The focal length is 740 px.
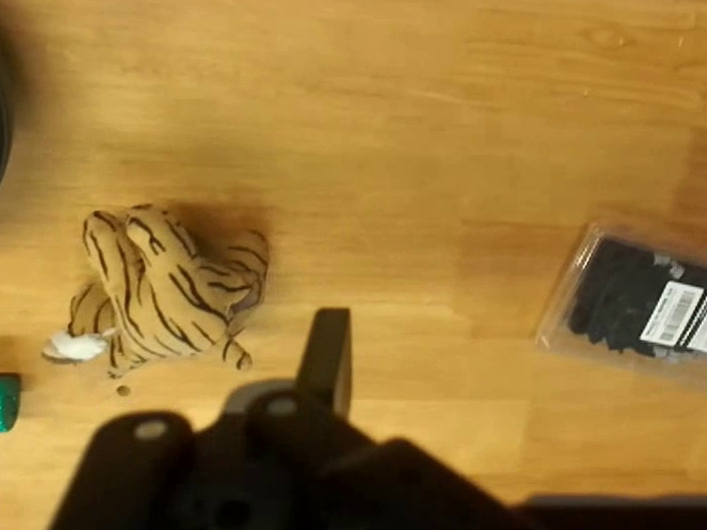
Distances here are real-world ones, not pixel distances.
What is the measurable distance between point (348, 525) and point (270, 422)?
0.03 meters

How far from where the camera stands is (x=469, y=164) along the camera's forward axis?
465 millimetres

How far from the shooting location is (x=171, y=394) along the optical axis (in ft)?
1.75

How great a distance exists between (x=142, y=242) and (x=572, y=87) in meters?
0.27

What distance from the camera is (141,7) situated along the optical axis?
0.41m

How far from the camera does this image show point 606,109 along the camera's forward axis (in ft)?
1.49

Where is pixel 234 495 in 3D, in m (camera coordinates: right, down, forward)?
(-0.018, 0.035, 0.115)

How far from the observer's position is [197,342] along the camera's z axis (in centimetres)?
42.6

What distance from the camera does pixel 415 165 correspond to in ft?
1.52

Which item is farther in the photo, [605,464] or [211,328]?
[605,464]

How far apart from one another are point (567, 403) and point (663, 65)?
0.27m

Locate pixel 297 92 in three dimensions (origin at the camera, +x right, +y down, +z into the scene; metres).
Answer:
(-0.033, -0.102, 0.435)

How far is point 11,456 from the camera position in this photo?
0.55 metres

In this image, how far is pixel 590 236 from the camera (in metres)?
0.49

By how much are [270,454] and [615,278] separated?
437mm

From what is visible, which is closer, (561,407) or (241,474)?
(241,474)

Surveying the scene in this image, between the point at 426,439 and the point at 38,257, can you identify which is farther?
the point at 426,439

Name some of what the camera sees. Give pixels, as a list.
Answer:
- clear plastic box [656, 302]
